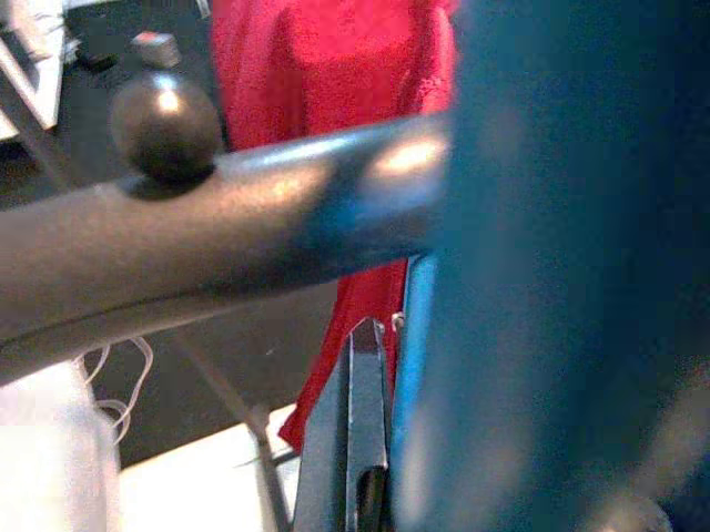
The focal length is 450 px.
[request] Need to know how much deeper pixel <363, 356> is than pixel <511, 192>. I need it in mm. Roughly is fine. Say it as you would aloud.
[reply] twenty millimetres
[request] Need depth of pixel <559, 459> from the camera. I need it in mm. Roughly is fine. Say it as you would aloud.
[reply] sixty-five millimetres
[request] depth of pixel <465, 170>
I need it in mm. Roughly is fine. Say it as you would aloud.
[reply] seventy-nine millimetres
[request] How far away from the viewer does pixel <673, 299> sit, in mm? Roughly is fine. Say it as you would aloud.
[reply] sixty-eight millimetres
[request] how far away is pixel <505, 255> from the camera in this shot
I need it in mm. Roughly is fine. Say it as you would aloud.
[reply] seventy-two millimetres
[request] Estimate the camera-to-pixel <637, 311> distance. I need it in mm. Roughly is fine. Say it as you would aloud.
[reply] sixty-seven millimetres
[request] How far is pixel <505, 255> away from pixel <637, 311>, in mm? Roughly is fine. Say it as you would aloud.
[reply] twenty millimetres
